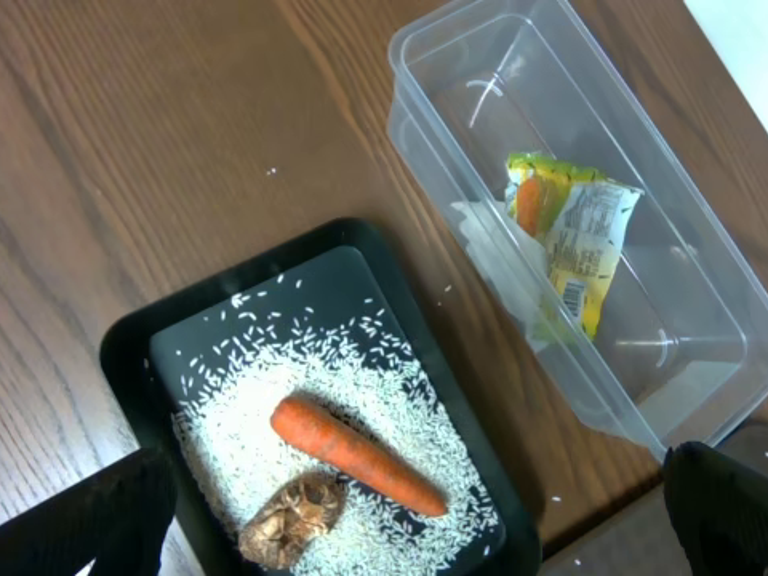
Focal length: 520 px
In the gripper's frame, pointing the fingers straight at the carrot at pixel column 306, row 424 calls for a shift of 7.3 cm to the left and 15.2 cm down.
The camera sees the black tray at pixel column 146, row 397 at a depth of 33.5 cm.
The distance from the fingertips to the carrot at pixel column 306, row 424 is 25.3 cm.
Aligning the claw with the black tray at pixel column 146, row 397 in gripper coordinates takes 17.8 cm to the left and 13.9 cm down.
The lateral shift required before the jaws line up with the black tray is 17.8 cm to the left.
